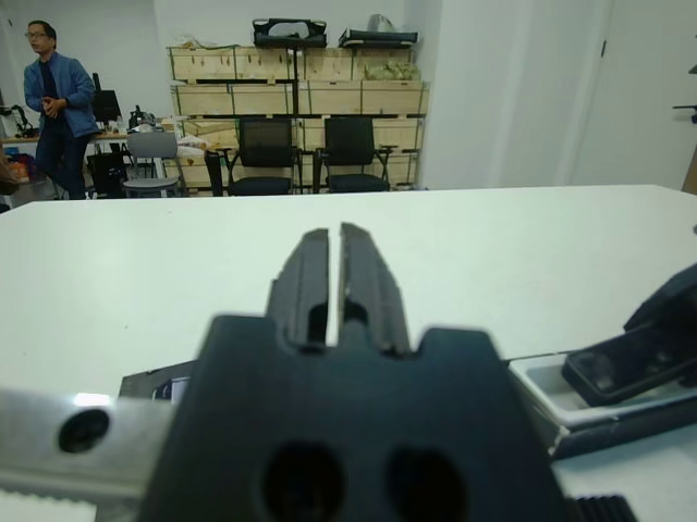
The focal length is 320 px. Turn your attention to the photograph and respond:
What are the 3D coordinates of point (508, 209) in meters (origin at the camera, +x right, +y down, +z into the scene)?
(0.317, -0.097, 0.578)

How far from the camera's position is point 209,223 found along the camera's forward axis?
52.0 cm

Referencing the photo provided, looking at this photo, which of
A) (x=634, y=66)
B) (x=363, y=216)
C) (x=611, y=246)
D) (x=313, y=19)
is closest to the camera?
(x=611, y=246)

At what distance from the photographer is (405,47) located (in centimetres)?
276.7

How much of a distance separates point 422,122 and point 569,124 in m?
1.217

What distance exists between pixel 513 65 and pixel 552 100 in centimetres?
45.1

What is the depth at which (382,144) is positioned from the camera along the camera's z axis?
296.8 cm

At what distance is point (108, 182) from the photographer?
3114 millimetres

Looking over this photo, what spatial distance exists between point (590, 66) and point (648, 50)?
50.2 cm

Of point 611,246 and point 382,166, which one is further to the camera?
point 382,166

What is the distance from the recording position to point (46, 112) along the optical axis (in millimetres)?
2325

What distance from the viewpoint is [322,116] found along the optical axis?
2822 millimetres

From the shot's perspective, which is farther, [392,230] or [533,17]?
[533,17]

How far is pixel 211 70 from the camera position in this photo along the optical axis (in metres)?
2.571

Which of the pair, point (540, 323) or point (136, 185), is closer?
point (540, 323)

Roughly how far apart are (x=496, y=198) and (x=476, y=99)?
8.226 ft

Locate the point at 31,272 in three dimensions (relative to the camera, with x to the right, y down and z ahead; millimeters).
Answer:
(-346, 11, 363)

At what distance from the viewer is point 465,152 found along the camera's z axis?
2837mm

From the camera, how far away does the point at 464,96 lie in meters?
2.648

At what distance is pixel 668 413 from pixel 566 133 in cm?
337.1

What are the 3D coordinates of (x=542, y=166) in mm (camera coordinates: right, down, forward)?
(1876, -860, 2852)

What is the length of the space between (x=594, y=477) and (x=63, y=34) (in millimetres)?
4483

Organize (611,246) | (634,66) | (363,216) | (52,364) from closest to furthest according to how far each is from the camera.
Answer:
(52,364) < (611,246) < (363,216) < (634,66)
